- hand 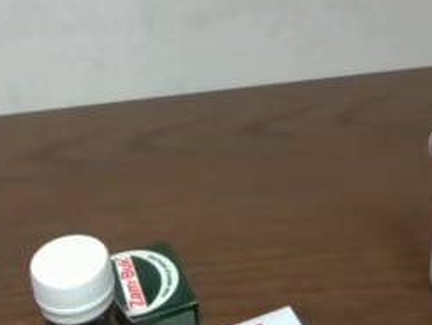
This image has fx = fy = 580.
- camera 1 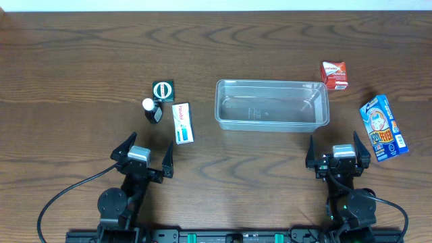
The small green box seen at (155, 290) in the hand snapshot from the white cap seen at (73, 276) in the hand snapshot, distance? 12.1 centimetres
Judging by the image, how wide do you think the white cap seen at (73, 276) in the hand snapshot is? 2.7 centimetres
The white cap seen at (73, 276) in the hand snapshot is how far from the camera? 20.4 centimetres
